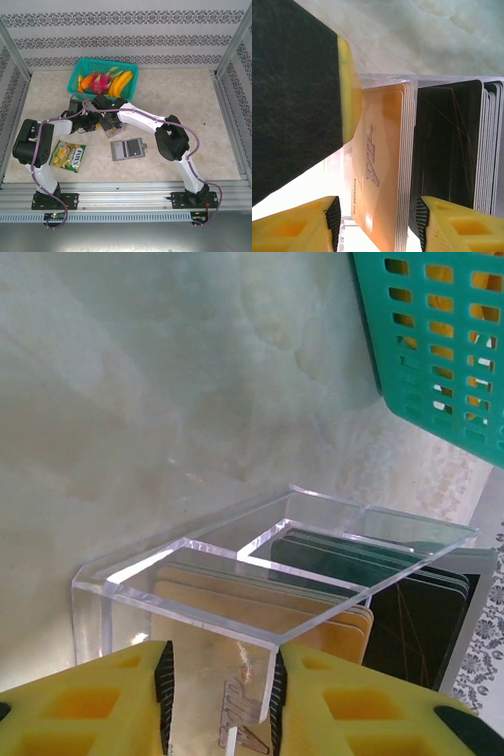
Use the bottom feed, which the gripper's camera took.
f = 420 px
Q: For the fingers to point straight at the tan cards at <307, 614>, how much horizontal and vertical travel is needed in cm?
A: 2.0 cm to the right and 0.8 cm up
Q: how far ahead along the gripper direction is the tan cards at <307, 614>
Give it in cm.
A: 0.7 cm
